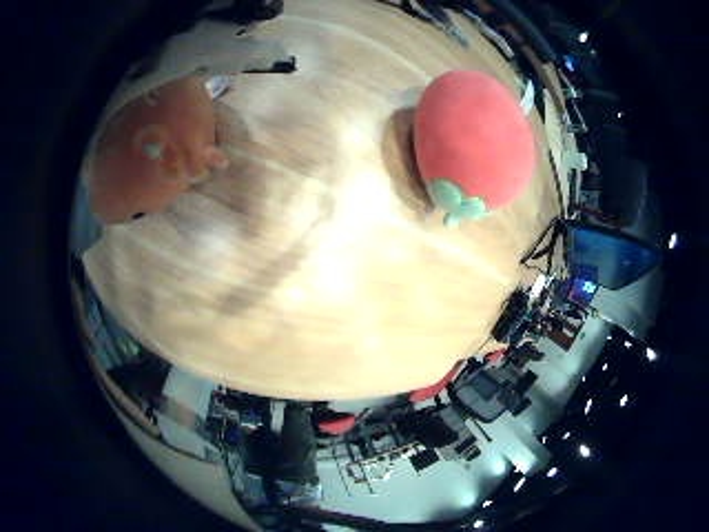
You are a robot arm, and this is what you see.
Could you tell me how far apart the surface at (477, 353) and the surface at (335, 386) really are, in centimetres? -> roughly 57.9 centimetres
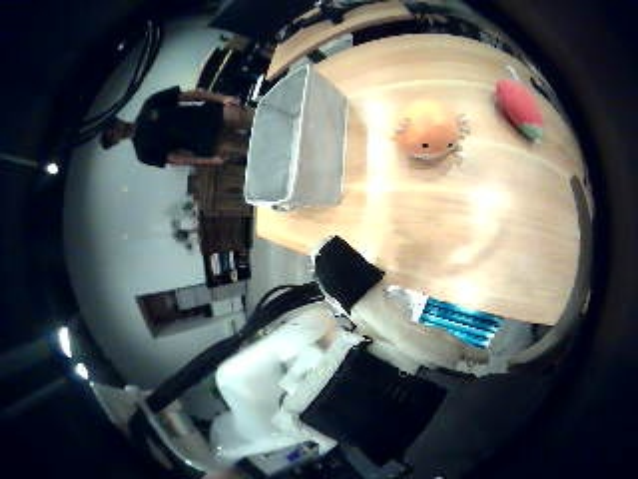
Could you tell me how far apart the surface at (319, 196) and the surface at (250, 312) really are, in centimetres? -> roughly 360.2 centimetres
